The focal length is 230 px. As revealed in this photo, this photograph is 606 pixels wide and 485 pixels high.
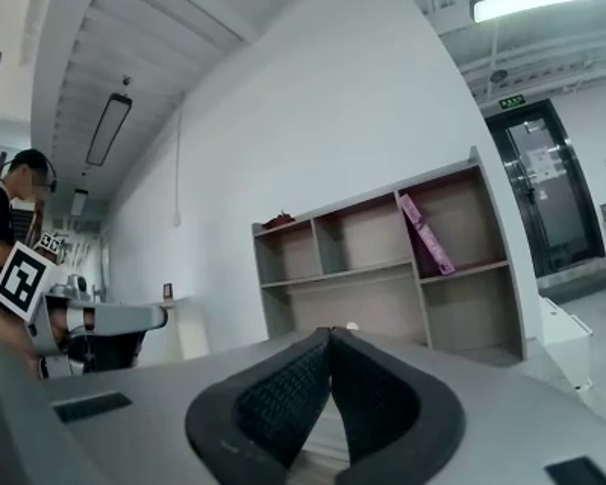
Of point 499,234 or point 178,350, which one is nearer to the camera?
point 499,234

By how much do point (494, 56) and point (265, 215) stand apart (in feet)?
8.814

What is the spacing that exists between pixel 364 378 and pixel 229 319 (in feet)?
4.366

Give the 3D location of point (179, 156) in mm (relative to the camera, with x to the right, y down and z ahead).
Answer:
(-1048, -689, 1744)

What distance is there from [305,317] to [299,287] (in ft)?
0.435

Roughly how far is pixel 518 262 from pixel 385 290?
0.447 m

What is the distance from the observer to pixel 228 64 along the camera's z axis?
1.452 m

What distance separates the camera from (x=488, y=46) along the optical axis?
1.264 metres

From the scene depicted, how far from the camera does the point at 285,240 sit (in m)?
1.036

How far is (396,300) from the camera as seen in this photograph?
744 millimetres

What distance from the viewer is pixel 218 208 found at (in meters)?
1.355

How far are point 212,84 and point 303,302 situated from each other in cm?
177.7

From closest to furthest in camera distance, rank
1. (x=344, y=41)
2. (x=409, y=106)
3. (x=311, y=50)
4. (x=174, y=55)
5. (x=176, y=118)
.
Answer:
(x=409, y=106) → (x=344, y=41) → (x=311, y=50) → (x=174, y=55) → (x=176, y=118)

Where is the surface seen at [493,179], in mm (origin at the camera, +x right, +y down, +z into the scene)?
(600, -189, 563)

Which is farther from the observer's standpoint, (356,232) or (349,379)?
(356,232)

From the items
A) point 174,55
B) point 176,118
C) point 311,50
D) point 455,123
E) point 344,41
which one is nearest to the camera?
point 455,123

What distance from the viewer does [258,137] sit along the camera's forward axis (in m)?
1.180

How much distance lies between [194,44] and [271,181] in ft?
4.908

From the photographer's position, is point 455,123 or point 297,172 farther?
point 297,172

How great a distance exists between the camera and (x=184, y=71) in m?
1.618

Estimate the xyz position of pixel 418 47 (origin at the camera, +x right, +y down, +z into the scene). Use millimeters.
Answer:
(462, -800, 671)

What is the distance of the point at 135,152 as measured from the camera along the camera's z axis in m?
2.456

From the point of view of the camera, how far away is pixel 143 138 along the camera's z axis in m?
2.279
